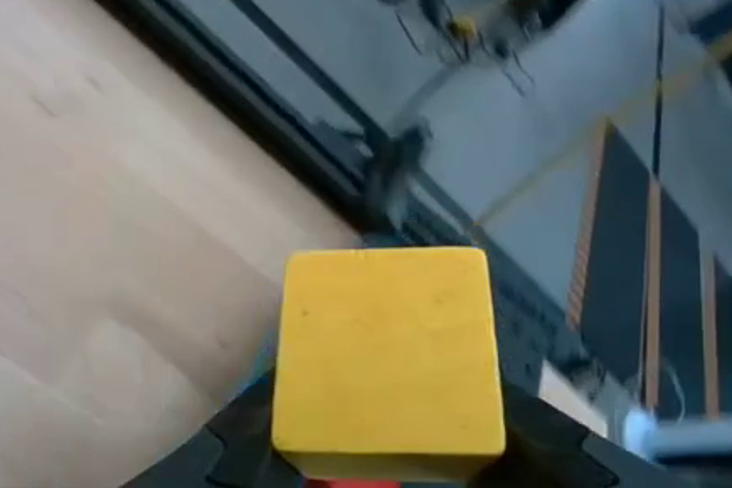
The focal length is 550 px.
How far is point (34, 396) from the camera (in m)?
0.194
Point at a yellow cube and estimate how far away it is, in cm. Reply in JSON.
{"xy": [386, 366], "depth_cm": 8.0}
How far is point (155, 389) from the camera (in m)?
0.219
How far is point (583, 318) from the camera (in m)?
2.115
